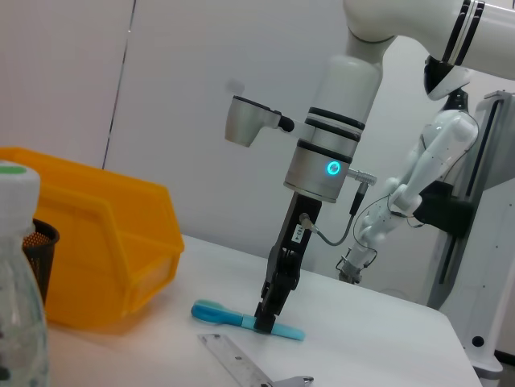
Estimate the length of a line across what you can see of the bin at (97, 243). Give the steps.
Real size ≈ 18.2 cm
Opposite edges: (81, 164), (128, 324)
Apparent size = sqrt((128 - 81)^2 + (324 - 164)^2) = 167 px
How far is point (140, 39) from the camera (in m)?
0.80
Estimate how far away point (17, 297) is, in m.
0.16
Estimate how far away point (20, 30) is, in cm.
77.6
